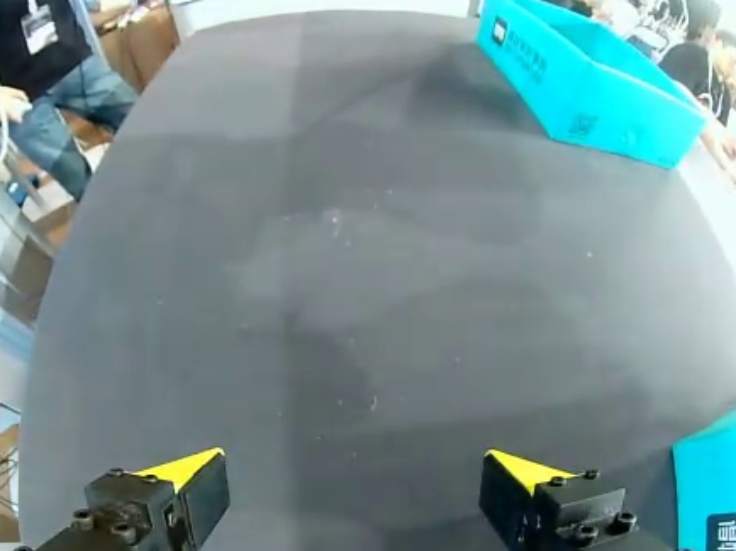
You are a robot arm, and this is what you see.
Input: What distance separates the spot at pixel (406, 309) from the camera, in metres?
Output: 0.286 metres, roughly.
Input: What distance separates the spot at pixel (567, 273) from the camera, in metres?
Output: 0.314 metres, roughly.
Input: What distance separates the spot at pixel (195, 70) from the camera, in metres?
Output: 0.533 metres, roughly.
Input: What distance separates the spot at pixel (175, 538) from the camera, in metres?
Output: 0.057 metres, roughly.
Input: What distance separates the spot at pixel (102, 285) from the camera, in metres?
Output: 0.289 metres, roughly.
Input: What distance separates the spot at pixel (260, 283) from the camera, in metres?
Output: 0.294 metres, roughly.
